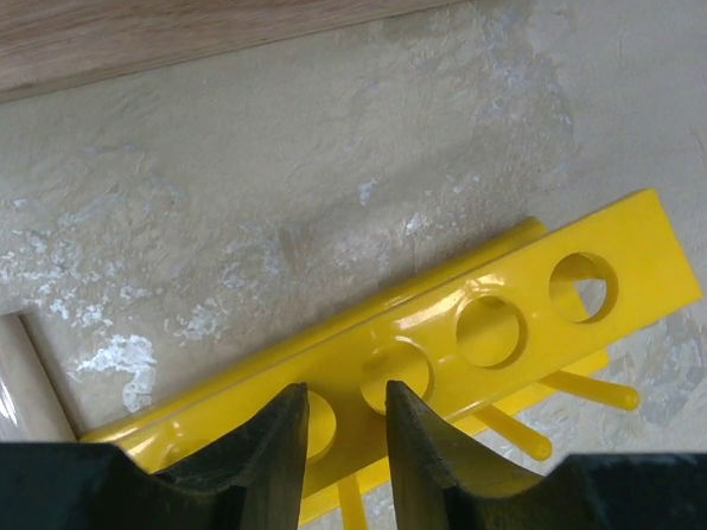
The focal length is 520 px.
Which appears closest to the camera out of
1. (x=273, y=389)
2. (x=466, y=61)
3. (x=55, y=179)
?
(x=273, y=389)

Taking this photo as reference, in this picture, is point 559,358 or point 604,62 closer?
point 559,358

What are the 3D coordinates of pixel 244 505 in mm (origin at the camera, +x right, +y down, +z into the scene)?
(-13, 30, 63)

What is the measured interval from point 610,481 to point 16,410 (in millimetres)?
260

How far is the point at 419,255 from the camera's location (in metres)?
0.245

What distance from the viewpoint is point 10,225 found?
22.5cm

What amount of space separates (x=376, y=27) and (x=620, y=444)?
238mm

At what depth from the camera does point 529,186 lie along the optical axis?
0.251 m

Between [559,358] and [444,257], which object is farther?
[444,257]

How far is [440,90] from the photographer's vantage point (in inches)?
9.68

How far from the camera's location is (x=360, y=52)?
0.242 metres

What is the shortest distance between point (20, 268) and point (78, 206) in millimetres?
37

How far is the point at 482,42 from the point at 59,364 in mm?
247

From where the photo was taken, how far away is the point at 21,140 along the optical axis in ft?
0.740

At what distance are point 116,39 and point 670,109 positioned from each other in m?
0.266

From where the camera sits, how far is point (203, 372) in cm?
23.5

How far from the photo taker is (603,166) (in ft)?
0.838

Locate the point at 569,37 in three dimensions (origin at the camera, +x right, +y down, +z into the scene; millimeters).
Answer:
(107, -112, 253)

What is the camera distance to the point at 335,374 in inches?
5.86

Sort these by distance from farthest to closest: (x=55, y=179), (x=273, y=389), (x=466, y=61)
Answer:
1. (x=466, y=61)
2. (x=55, y=179)
3. (x=273, y=389)

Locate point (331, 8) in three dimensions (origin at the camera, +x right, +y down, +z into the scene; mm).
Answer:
(-10, -114, 228)
